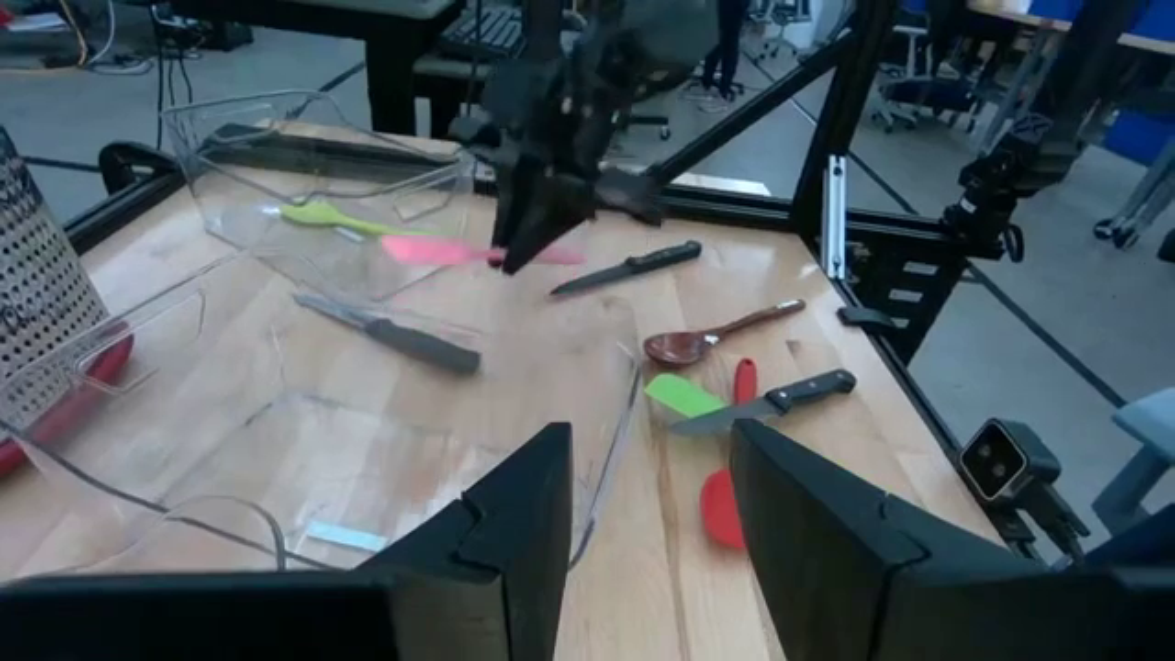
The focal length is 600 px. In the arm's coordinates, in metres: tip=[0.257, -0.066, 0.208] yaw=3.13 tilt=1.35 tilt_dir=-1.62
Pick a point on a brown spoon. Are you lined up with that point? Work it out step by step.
Brown spoon: at (674, 349)
Spot straight below the gripper: below the picture
Offset right in the picture ≈ 0.087 m
Offset up in the picture ≈ 0.324 m
Picture right, in the arm's axes = (cos(yaw), sin(yaw)) = (cos(3.13), sin(3.13)) = (-1.000, 0.012)
Picture up, in the arm's axes = (-sin(yaw), cos(yaw)) = (-0.012, -1.000)
Move = offset right × picture right + offset up × picture up = 0.087 × (-1.000, 0.012) + 0.324 × (-0.012, -1.000) = (-0.091, -0.323) m
Target = tip + move = (0.257, -0.066) + (-0.091, -0.323) = (0.166, -0.389) m
Length of the move = √((-0.091)² + (-0.323)²) = 0.336 m
Lined up (within 0.02 m)? 0.336 ≥ 0.02, so no
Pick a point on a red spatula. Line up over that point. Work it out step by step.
Red spatula: at (724, 533)
Spot straight below the gripper: below the picture
Offset right in the picture ≈ 0.097 m
Offset up in the picture ≈ 0.145 m
Picture right, in the arm's axes = (cos(yaw), sin(yaw)) = (cos(3.13), sin(3.13)) = (-1.000, 0.012)
Picture up, in the arm's axes = (-sin(yaw), cos(yaw)) = (-0.012, -1.000)
Move = offset right × picture right + offset up × picture up = 0.097 × (-1.000, 0.012) + 0.145 × (-0.012, -1.000) = (-0.099, -0.144) m
Target = tip + move = (0.257, -0.066) + (-0.099, -0.144) = (0.158, -0.210) m
Length of the move = √((-0.099)² + (-0.144)²) = 0.175 m
Lined up to begin with (within 0.02 m)? 0.175 ≥ 0.02, so no
